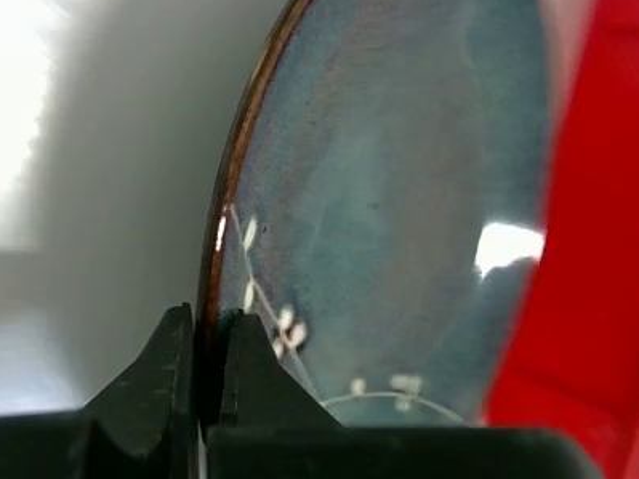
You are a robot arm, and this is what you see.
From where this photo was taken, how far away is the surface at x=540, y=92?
241 millimetres
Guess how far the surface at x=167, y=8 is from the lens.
150 millimetres
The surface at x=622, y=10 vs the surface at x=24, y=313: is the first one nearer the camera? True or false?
False
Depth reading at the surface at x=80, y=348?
154 millimetres
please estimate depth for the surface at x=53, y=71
133 millimetres
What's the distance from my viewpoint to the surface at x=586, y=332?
314 millimetres
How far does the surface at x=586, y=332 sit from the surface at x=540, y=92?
131 millimetres
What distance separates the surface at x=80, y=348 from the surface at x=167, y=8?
87 millimetres
